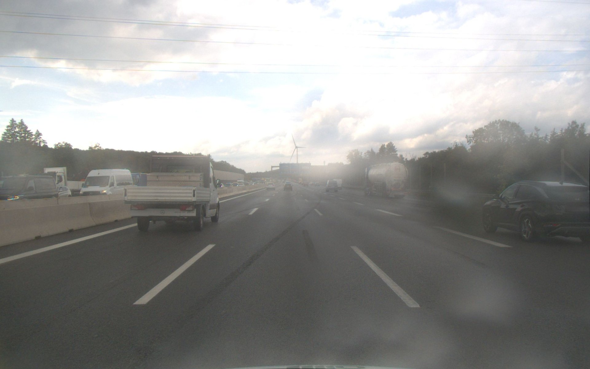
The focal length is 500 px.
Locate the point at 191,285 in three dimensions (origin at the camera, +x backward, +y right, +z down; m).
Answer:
(-7.45, -1.62, 1.49)

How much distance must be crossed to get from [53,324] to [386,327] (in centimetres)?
357

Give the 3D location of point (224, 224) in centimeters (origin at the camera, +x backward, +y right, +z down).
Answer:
(-1845, -280, 151)

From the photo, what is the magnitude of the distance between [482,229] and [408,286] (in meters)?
10.8

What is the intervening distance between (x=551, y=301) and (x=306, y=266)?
13.6 feet

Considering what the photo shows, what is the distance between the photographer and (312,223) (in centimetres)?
1883

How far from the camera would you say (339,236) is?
14.4 metres

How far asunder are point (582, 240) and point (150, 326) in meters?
10.7

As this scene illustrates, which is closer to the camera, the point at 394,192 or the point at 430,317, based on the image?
the point at 430,317

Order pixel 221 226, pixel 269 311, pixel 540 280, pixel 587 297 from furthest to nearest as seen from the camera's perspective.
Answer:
pixel 221 226, pixel 540 280, pixel 587 297, pixel 269 311

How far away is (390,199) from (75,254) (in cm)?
4484

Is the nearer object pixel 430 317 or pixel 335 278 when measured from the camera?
pixel 430 317

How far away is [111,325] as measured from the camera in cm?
546

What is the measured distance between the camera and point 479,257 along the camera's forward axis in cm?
1066

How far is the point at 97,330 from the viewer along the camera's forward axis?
204 inches

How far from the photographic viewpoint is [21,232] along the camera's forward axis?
12.5 m

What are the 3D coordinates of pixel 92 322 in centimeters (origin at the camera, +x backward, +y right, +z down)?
(-543, -227, 147)

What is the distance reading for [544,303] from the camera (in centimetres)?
652

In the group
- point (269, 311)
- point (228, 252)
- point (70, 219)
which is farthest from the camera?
point (70, 219)

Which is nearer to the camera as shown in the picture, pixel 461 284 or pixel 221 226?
pixel 461 284

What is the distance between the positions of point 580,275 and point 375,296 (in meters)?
4.10

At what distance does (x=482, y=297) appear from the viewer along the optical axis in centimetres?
674

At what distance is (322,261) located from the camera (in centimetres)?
1000
